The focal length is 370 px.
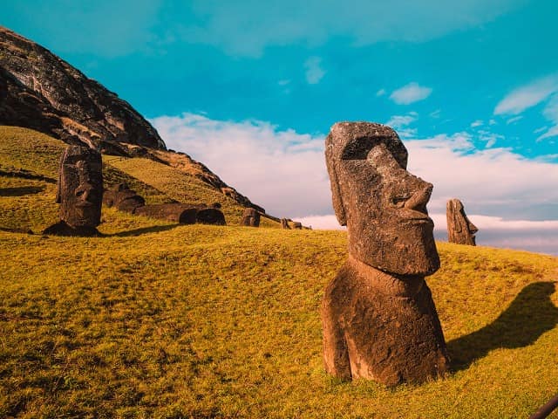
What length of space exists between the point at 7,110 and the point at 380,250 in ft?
203

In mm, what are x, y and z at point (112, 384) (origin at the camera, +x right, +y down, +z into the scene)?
(-2885, 3037, 6465)

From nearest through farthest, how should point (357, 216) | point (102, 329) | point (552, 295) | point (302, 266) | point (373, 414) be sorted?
point (373, 414) → point (357, 216) → point (102, 329) → point (552, 295) → point (302, 266)

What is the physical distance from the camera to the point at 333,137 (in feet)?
23.8

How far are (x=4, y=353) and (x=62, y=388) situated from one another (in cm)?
148

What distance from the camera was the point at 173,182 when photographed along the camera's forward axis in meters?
46.4

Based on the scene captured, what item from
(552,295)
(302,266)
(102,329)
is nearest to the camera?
(102,329)

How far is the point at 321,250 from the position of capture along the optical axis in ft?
51.0

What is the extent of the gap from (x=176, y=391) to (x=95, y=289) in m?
5.21

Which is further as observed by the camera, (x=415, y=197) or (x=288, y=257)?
(x=288, y=257)

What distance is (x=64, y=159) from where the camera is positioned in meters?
20.7

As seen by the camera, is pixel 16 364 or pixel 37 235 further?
pixel 37 235

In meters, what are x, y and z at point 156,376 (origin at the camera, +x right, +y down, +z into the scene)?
(-2.32, 3.16, 7.04)

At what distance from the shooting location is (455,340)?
8.69 m

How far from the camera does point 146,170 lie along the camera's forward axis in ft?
169

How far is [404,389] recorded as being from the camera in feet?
20.3

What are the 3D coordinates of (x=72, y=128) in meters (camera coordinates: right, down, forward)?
(-35.46, -13.87, 64.00)

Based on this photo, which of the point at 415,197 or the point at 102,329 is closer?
the point at 415,197

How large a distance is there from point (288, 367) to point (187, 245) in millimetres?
10397

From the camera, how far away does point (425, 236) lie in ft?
20.8

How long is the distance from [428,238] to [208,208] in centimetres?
2084

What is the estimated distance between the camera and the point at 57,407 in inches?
220

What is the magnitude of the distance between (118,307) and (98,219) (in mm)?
10503
